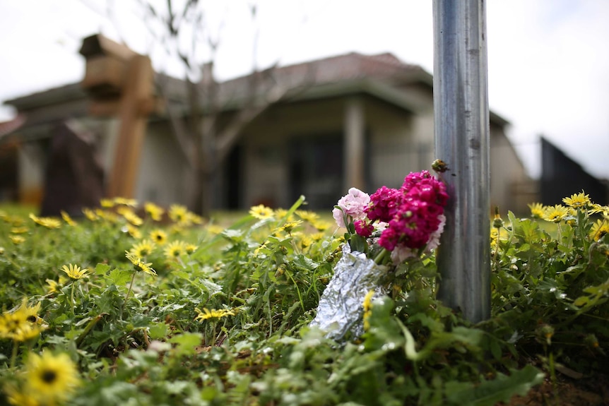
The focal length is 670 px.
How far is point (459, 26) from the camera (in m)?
0.879
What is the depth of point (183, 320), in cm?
96.5
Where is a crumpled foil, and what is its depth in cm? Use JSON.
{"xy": [348, 294], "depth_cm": 88.0}
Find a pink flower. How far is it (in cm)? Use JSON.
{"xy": [351, 207], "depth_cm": 93.5}
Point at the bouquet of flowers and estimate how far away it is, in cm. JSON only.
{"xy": [379, 244], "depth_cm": 88.1}
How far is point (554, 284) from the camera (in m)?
0.887
